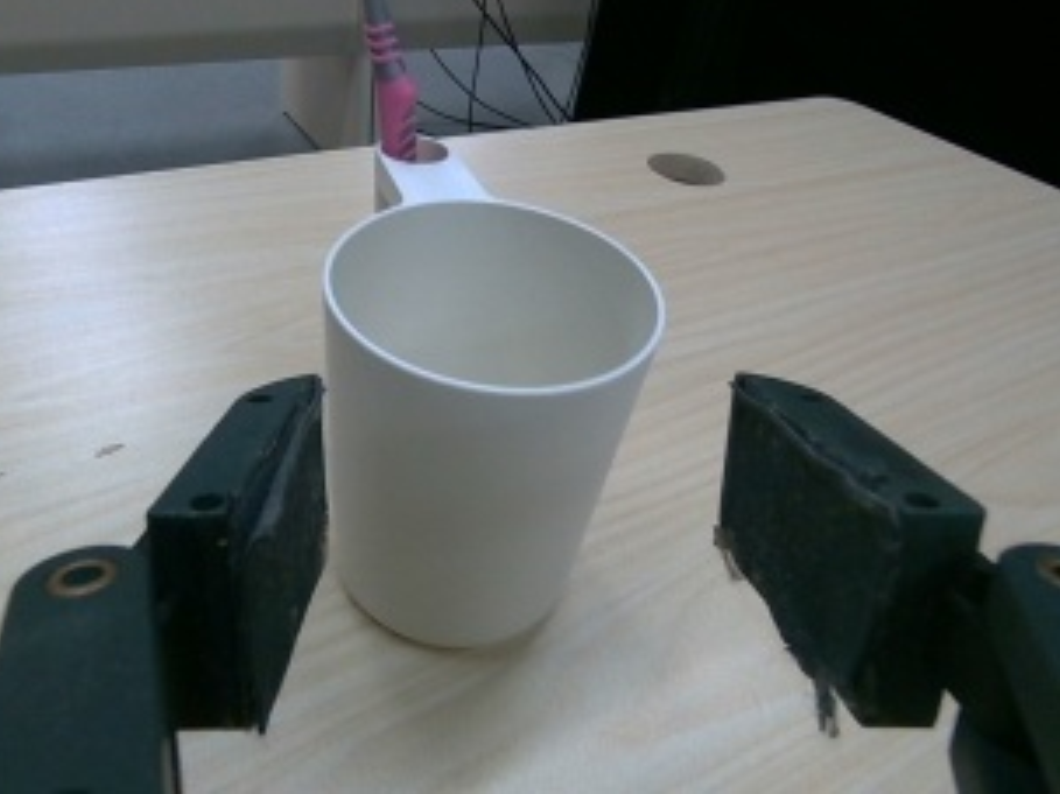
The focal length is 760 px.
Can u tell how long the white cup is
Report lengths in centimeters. ~11.3 cm
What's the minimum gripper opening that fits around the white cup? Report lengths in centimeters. ~6.5 cm
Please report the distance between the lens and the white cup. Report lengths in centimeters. ~20.8 cm
